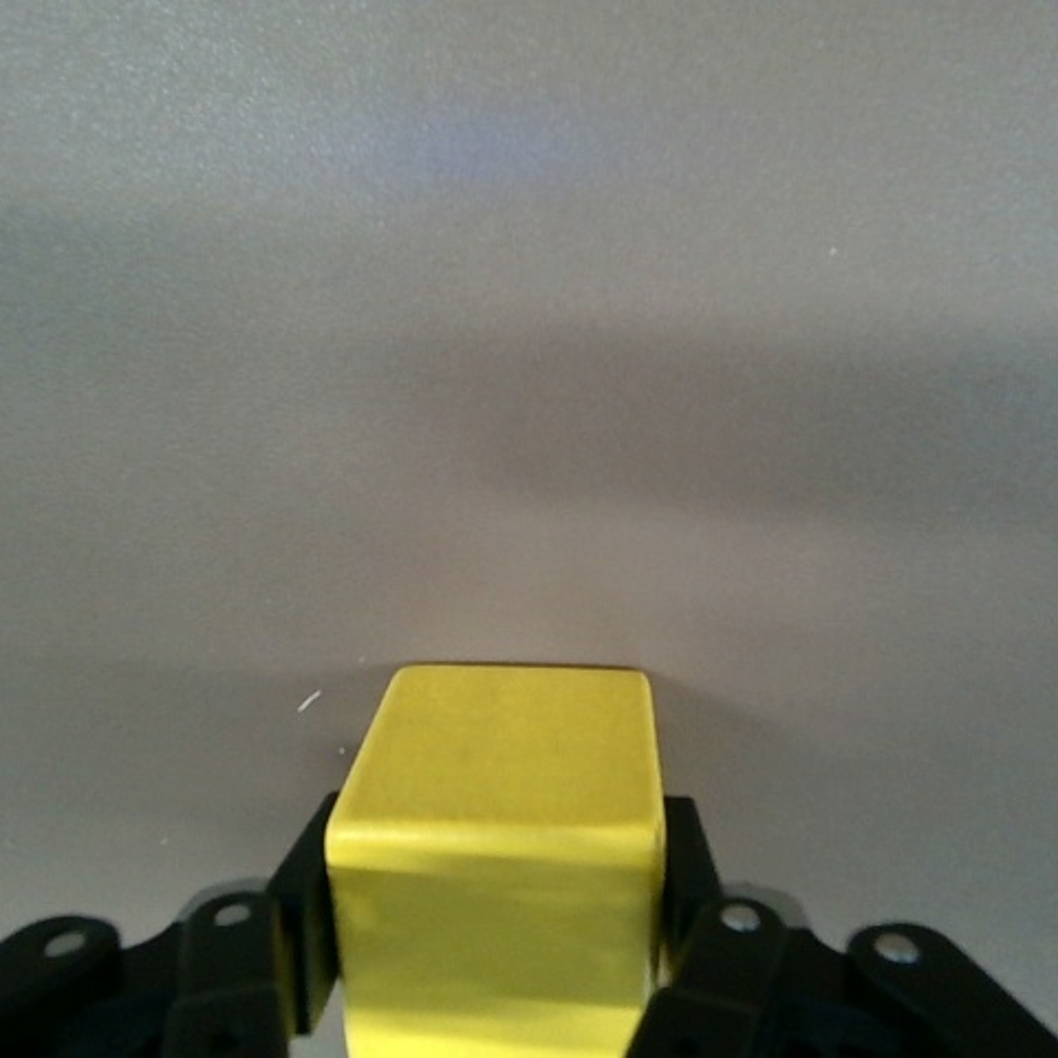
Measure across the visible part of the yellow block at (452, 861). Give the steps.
Physical span ≈ 4.8 cm
Endpoints: (327, 861), (662, 861)
Span in pixels = 662 - 327 = 335 px
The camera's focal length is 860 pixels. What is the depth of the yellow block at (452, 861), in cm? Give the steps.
Depth = focal length * physical span / span in pixels = 860 * 4.8 / 335 = 12.3 cm
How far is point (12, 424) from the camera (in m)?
0.155
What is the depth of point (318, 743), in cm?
17.5
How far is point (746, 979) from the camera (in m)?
0.101
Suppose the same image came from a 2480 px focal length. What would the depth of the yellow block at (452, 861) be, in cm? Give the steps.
Depth = focal length * physical span / span in pixels = 2480 * 4.8 / 335 = 35.5 cm
